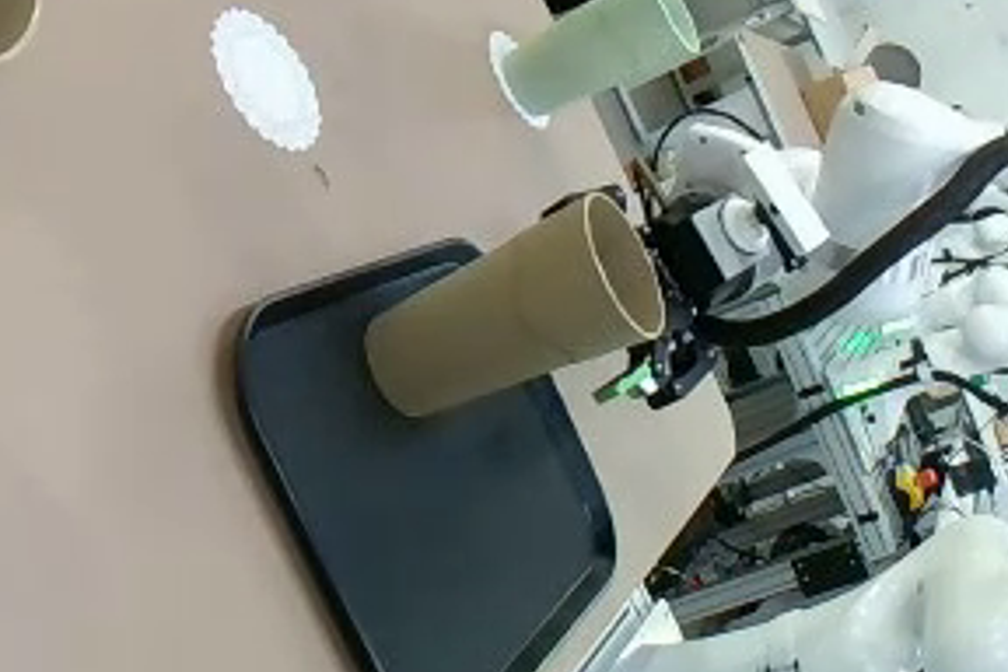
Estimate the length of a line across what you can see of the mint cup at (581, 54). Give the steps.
Physical size ~ 17.2 cm
Opposite edges: (506, 90), (683, 7)
Size in pixels = sqrt((683 - 506)**2 + (90 - 7)**2) = 195 px
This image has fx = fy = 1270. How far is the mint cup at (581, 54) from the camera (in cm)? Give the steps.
Depth = focal length * physical size / size in pixels = 1270 * 17.2 / 195 = 112.0 cm
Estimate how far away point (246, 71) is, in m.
0.71
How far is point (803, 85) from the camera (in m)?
2.79
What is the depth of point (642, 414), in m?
1.09
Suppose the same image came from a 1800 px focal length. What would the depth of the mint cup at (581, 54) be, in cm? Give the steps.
Depth = focal length * physical size / size in pixels = 1800 * 17.2 / 195 = 158.8 cm
